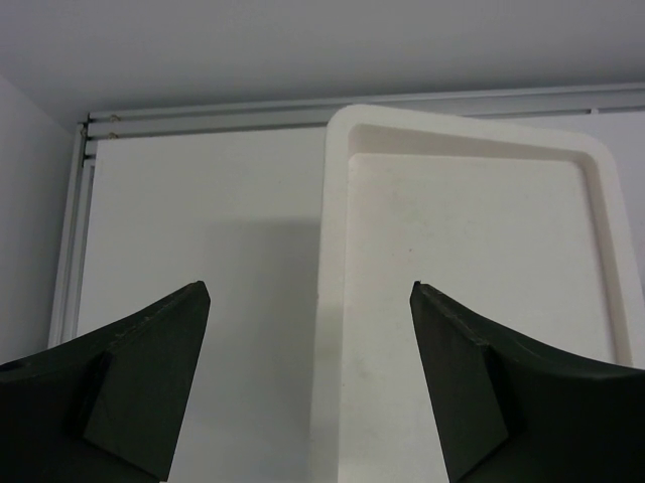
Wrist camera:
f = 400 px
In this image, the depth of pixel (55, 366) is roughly 7.2 cm.
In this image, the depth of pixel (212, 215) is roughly 51.6 cm.
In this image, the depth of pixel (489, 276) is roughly 24.9 cm.
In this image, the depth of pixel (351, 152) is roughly 25.8 cm.
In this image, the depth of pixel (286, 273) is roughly 49.4 cm.
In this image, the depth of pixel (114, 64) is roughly 51.5 cm.
